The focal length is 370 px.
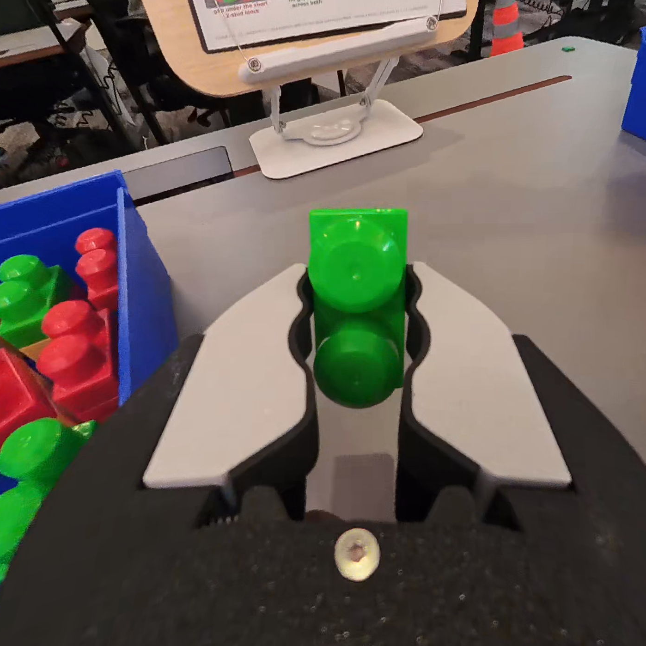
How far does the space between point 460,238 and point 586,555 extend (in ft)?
1.050

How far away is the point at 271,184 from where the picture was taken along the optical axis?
46.5 cm

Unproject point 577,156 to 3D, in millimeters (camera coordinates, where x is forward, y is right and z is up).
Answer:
(379, 291, 190)

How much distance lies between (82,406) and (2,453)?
2.02 inches

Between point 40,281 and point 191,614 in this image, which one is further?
point 40,281

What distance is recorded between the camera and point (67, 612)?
0.054 meters

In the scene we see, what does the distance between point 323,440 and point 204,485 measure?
0.184m

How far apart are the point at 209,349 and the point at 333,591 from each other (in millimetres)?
59

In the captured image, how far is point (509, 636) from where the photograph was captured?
0.141ft

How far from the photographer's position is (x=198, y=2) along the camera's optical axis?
34.0 centimetres

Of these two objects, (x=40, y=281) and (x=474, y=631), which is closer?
(x=474, y=631)

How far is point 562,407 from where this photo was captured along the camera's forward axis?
7.1 cm

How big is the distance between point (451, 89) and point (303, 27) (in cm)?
31.6

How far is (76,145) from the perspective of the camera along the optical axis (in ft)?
5.765

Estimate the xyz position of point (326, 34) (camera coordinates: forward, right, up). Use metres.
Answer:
(0.360, 0.006, 0.297)

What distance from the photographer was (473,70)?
1.941ft

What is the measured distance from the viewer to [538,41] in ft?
8.168

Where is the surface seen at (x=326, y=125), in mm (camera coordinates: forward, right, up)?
(521, 9, 289)

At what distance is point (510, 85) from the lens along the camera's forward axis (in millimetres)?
530

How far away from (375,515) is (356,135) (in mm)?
465
